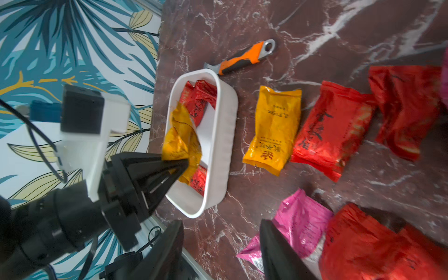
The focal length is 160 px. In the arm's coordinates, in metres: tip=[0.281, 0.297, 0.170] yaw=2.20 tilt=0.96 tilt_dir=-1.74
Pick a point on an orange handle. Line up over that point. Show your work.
Orange handle: pixel (246, 57)
Where the gripper would land: (295, 199)
Error right in the image ≈ -0.073 m
Error up in the image ≈ 0.207 m
Image right, in the arm's axes = (cos(yaw), sin(yaw)) = (cos(2.20), sin(2.20)) = (-0.589, 0.808)
Image up, in the arm's axes = (-sin(yaw), cos(yaw)) = (-0.808, -0.589)
Move = error right · image right + error up · image up = -0.073 · (-0.589, 0.808) + 0.207 · (-0.808, -0.589) = (-0.124, -0.181) m
Goal = tip + move = (0.281, 0.297) + (-0.124, -0.181) = (0.157, 0.116) m
Distance to move = √((-0.124)² + (-0.181)²) = 0.219 m
Already lined up (within 0.02 m)? 0.219 ≥ 0.02, so no
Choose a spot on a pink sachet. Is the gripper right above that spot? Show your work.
Pink sachet: pixel (302, 218)
Where the gripper would land: (295, 199)
Error right in the image ≈ 0.002 m
Error up in the image ≈ -0.021 m
Image right, in the arm's axes = (cos(yaw), sin(yaw)) = (cos(2.20), sin(2.20)) = (-0.589, 0.808)
Image up, in the arm's axes = (-sin(yaw), cos(yaw)) = (-0.808, -0.589)
Move = error right · image right + error up · image up = 0.002 · (-0.589, 0.808) + (-0.021) · (-0.808, -0.589) = (0.016, 0.014) m
Goal = tip + move = (0.281, 0.297) + (0.016, 0.014) = (0.297, 0.311) m
Distance to move = √(0.016² + 0.014²) = 0.021 m
Lined up (within 0.02 m)? 0.021 ≥ 0.02, so no
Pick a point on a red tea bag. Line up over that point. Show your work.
Red tea bag: pixel (329, 139)
Where the gripper would land: (295, 199)
Error right in the image ≈ 0.036 m
Error up in the image ≈ 0.062 m
Image right, in the arm's axes = (cos(yaw), sin(yaw)) = (cos(2.20), sin(2.20)) = (-0.589, 0.808)
Image up, in the arm's axes = (-sin(yaw), cos(yaw)) = (-0.808, -0.589)
Move = error right · image right + error up · image up = 0.036 · (-0.589, 0.808) + 0.062 · (-0.808, -0.589) = (-0.071, -0.007) m
Goal = tip + move = (0.281, 0.297) + (-0.071, -0.007) = (0.210, 0.290) m
Distance to move = √((-0.071)² + (-0.007)²) = 0.071 m
Already lined up (within 0.02 m)? 0.071 ≥ 0.02, so no
